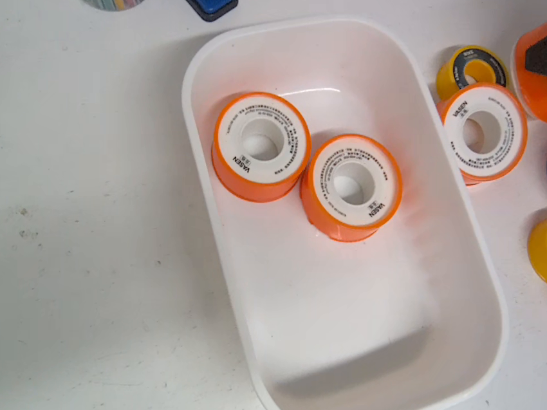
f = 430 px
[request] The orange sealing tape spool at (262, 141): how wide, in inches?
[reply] The orange sealing tape spool at (262, 141): about 2.7 in.
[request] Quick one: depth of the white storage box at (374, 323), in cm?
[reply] 31.6 cm or so.
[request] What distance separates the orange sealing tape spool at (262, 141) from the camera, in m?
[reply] I'd say 0.321 m.
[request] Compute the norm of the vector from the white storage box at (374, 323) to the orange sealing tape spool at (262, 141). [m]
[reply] Somewhere around 0.150 m.
